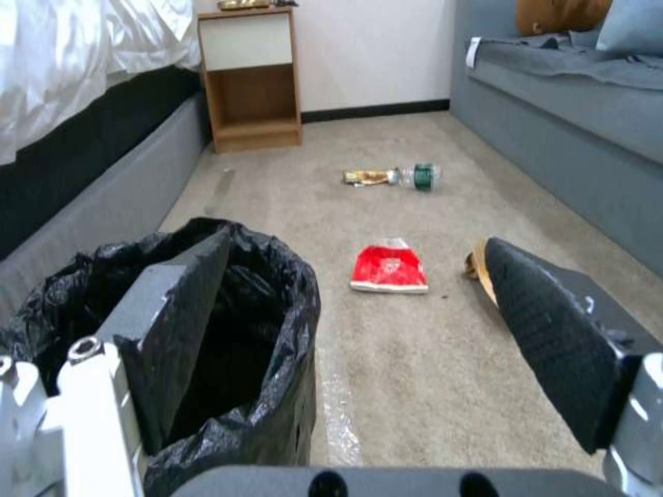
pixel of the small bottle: (x=418, y=175)
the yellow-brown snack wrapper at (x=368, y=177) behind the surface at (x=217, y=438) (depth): 100.0 centimeters
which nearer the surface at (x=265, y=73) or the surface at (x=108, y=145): the surface at (x=108, y=145)
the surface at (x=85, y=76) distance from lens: 69.9 centimeters
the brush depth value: not in this picture
